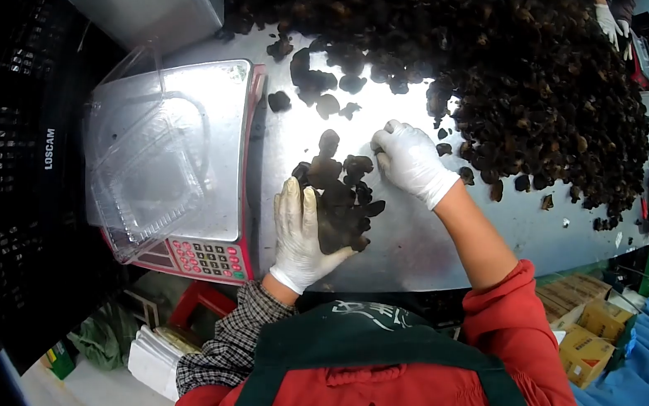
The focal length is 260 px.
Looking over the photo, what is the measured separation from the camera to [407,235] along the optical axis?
394 millimetres

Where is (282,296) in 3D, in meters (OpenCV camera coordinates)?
(-0.061, 0.130, 0.337)

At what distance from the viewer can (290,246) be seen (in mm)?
341

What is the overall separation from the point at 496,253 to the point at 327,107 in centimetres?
31.0

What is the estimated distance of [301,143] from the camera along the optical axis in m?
0.376

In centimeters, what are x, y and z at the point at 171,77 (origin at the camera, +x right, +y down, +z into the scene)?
(-20.3, -15.7, 25.7)

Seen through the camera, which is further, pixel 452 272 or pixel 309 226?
pixel 452 272

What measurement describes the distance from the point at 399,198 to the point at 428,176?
0.329 feet

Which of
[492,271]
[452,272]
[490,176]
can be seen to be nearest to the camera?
[492,271]

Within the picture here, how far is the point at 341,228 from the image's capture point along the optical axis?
0.359 metres

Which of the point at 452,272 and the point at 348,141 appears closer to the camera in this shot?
the point at 348,141

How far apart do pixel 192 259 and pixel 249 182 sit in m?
0.148

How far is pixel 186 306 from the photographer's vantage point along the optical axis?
0.984 meters

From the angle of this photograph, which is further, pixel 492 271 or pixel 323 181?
pixel 323 181

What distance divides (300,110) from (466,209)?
0.905ft

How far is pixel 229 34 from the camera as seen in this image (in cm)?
34.5

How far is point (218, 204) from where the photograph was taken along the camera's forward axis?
27.7cm

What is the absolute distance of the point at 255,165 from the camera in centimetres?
38.1

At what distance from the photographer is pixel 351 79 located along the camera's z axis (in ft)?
1.190

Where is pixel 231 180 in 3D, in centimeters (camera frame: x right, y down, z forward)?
(-10.6, -2.5, 27.7)

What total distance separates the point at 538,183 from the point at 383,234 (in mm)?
345

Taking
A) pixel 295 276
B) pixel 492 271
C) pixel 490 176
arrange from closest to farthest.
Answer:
pixel 492 271 < pixel 295 276 < pixel 490 176

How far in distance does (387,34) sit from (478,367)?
1.438 feet
